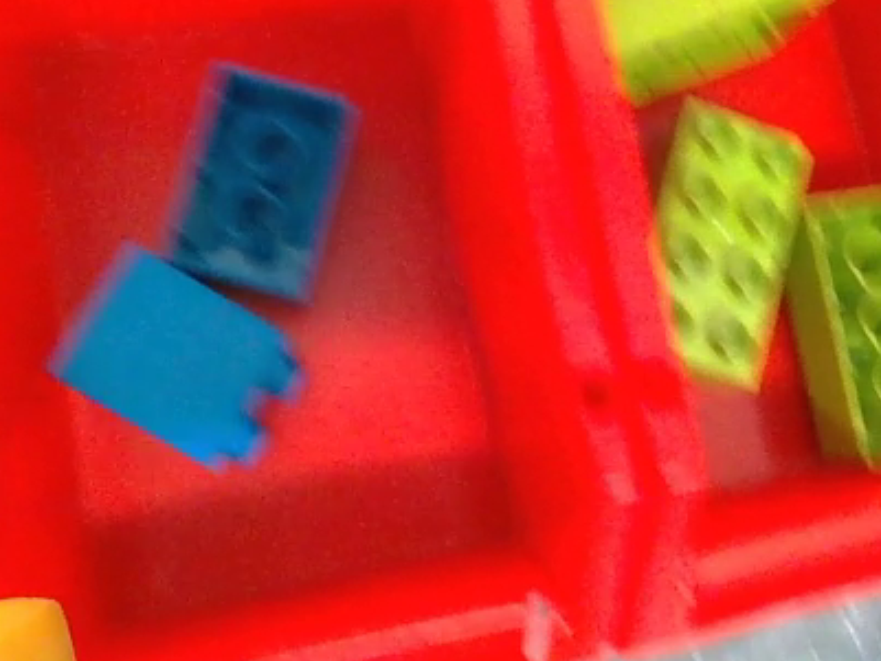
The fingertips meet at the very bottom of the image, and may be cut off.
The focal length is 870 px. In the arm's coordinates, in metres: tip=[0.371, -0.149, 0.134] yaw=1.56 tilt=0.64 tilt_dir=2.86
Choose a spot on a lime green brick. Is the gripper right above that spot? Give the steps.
Lime green brick: pixel (695, 12)
Going straight down, the gripper lands at: (386, 547)
Gap right in the image ~ 0.071 m
Gap up in the image ~ 0.124 m
Image right, in the arm's axes = (cos(yaw), sin(yaw)) = (cos(1.56), sin(1.56)) = (0.011, 1.000)
Image up, in the arm's axes = (-sin(yaw), cos(yaw)) = (-1.000, 0.011)
Move = gap right * image right + gap up * image up = 0.071 * (0.011, 1.000) + 0.124 * (-1.000, 0.011) = (-0.123, 0.072) m
Target = tip + move = (0.371, -0.149) + (-0.123, 0.072) = (0.248, -0.077) m
Distance to move = sqrt((-0.123)**2 + 0.072**2) = 0.143 m
Lined up (within 0.02 m)? 0.143 >= 0.02, so no
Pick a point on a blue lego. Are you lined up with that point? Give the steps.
Blue lego: pixel (161, 352)
Going straight down, the gripper lands at: (386, 547)
Gap right in the image ~ -0.048 m
Gap up in the image ~ 0.042 m
Image right, in the arm's axes = (cos(yaw), sin(yaw)) = (cos(1.56), sin(1.56)) = (0.011, 1.000)
Image up, in the arm's axes = (-sin(yaw), cos(yaw)) = (-1.000, 0.011)
Move = gap right * image right + gap up * image up = -0.048 * (0.011, 1.000) + 0.042 * (-1.000, 0.011) = (-0.043, -0.048) m
Target = tip + move = (0.371, -0.149) + (-0.043, -0.048) = (0.328, -0.197) m
Distance to move = sqrt((-0.043)**2 + (-0.048)**2) = 0.064 m
Lined up (within 0.02 m)? 0.064 >= 0.02, so no
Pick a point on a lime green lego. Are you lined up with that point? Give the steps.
Lime green lego: pixel (871, 299)
Going straight down, the gripper lands at: (386, 547)
Gap right in the image ~ 0.117 m
Gap up in the image ~ 0.057 m
Image right, in the arm's axes = (cos(yaw), sin(yaw)) = (cos(1.56), sin(1.56)) = (0.011, 1.000)
Image up, in the arm's axes = (-sin(yaw), cos(yaw)) = (-1.000, 0.011)
Move = gap right * image right + gap up * image up = 0.117 * (0.011, 1.000) + 0.057 * (-1.000, 0.011) = (-0.056, 0.118) m
Target = tip + move = (0.371, -0.149) + (-0.056, 0.118) = (0.315, -0.031) m
Distance to move = sqrt((-0.056)**2 + 0.118**2) = 0.131 m
Lined up (within 0.02 m)? 0.131 >= 0.02, so no
